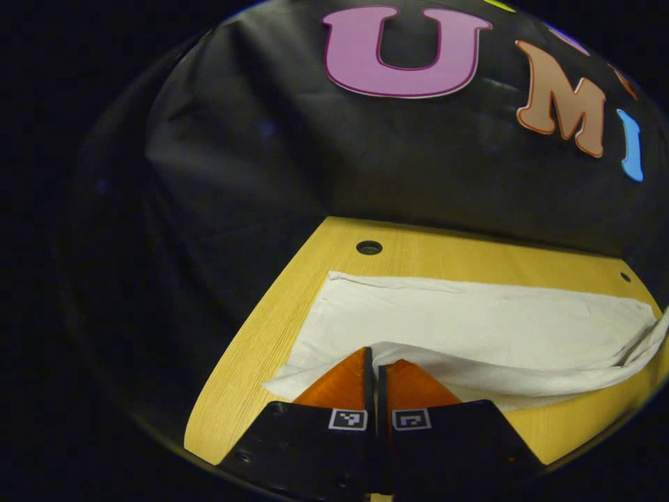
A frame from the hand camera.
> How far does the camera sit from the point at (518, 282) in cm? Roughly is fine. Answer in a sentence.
The point at (518, 282) appears at a camera distance of 32 cm.
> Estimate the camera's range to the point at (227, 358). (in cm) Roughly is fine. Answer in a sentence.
Relative to the camera, the point at (227, 358) sits at a depth of 25 cm.
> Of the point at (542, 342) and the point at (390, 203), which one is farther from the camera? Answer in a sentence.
Comparing the point at (542, 342) and the point at (390, 203), the more distant object is the point at (390, 203).
